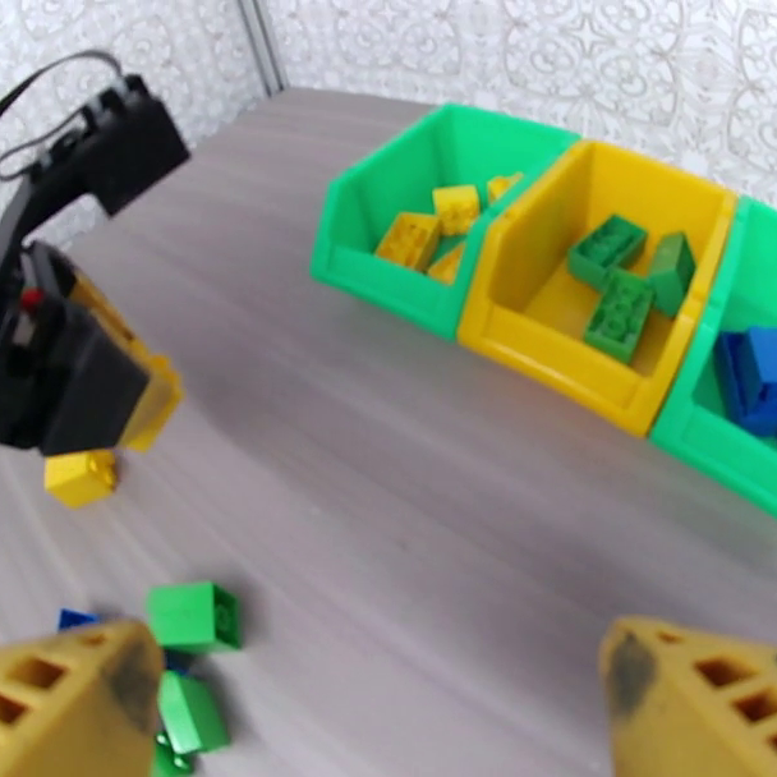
Operator: Compared with the yellow lego at pixel column 456, row 203, which side edge of the frame is the small green brick at pixel column 672, row 265 farther from, left or right?
(A) left (B) right
Robot: A
Operator: If the robot visits the yellow lego at pixel column 456, row 203 first and then the small green brick at pixel column 672, row 265, which way does it travel between them, right or left?
(A) right (B) left
Robot: A
